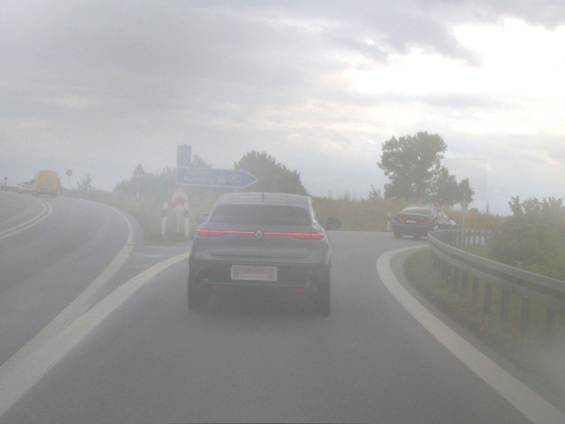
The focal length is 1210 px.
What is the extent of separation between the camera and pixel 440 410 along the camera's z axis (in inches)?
342

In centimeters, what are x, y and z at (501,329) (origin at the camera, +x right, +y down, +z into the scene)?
(257, 137, 1428)

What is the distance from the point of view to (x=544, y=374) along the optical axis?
10680mm

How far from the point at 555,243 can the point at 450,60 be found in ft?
20.2

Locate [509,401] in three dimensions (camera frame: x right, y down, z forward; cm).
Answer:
(169, 140, 906)

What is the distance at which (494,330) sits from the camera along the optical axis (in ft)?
46.9

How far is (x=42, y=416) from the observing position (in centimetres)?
795

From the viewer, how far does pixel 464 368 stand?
423 inches

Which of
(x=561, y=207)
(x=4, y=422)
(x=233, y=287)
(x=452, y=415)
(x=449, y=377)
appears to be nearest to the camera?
(x=4, y=422)

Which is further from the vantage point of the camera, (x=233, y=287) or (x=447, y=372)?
(x=233, y=287)

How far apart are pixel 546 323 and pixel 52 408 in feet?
29.0

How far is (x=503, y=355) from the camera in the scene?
1162cm

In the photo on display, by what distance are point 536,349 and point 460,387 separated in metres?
3.24

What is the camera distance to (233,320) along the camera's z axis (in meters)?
13.7

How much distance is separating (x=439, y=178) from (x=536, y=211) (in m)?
3.86

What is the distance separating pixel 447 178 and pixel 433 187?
48cm

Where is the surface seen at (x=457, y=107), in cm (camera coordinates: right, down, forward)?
(524, -308, 3622)

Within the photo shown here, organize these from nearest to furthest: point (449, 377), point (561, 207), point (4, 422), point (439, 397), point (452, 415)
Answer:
point (4, 422)
point (452, 415)
point (439, 397)
point (449, 377)
point (561, 207)

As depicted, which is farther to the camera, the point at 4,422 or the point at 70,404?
the point at 70,404

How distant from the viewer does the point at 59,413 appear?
7974 millimetres

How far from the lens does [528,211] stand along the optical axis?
3845 centimetres

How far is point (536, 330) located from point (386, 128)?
2299 cm

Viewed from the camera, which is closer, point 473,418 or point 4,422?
point 4,422
